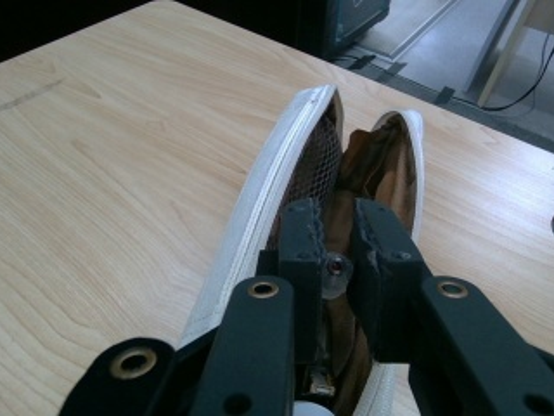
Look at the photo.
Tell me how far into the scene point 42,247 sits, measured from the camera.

Around 264 mm

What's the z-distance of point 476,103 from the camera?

Around 1447 mm

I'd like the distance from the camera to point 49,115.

Around 354 mm

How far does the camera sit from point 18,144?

Around 330 mm

